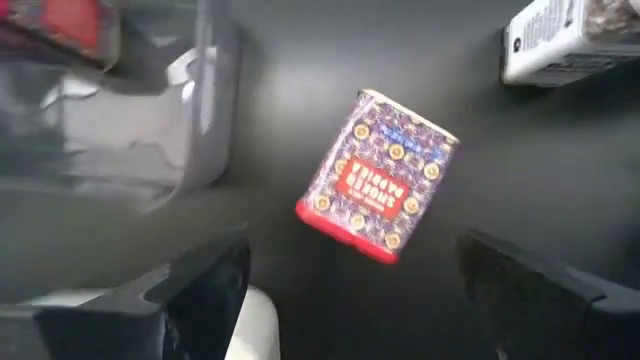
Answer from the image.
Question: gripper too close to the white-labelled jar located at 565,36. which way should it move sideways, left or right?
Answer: left

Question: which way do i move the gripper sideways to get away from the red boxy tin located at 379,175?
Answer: left

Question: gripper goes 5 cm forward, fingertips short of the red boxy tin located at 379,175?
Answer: yes

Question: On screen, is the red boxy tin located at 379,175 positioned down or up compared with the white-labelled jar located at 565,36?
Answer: down

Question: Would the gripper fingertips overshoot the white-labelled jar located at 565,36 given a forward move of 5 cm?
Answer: no

